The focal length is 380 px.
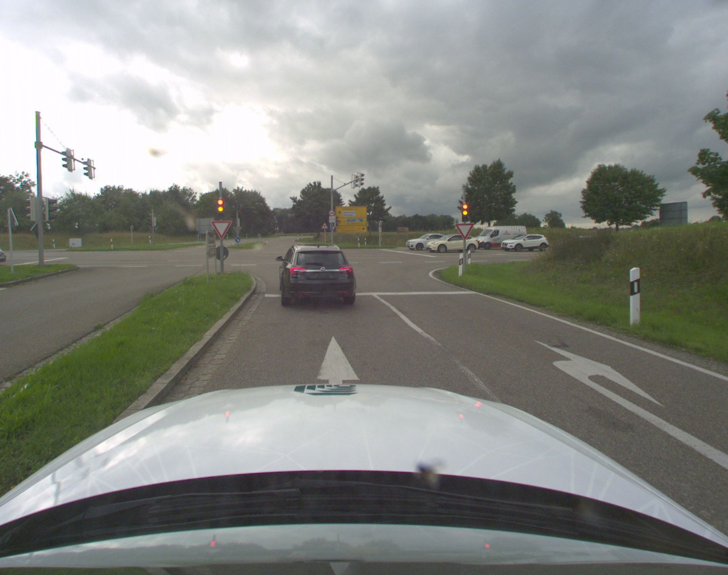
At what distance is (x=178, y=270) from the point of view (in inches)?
708

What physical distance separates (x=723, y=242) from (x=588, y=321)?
525 centimetres

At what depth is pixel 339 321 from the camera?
24.4 feet

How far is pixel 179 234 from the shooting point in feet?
208

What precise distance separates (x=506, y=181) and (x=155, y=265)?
147ft

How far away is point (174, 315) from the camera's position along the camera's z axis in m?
6.74

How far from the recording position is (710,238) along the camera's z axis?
10.8 meters

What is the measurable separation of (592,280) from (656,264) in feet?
5.29

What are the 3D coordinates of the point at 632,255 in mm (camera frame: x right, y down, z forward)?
(7985, -1035, 12433)

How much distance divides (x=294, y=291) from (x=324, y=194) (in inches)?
2535

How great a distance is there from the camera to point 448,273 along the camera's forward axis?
1607cm

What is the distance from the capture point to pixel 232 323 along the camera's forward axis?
271 inches

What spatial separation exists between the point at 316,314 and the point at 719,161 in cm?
1795

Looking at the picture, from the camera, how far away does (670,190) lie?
2112 inches

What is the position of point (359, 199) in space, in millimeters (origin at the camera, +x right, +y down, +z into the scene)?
(-1004, -13225, 56348)

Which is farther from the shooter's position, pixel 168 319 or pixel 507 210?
pixel 507 210

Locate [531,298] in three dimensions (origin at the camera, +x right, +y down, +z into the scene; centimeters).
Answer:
(400, 22, 993)

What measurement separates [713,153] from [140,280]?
23.5 meters

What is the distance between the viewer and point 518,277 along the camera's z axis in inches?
599

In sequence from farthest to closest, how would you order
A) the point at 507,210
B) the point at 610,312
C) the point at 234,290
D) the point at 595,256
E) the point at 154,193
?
the point at 154,193 → the point at 507,210 → the point at 595,256 → the point at 234,290 → the point at 610,312

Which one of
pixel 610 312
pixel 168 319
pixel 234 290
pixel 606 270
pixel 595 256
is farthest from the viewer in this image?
pixel 595 256

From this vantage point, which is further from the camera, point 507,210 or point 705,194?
point 507,210
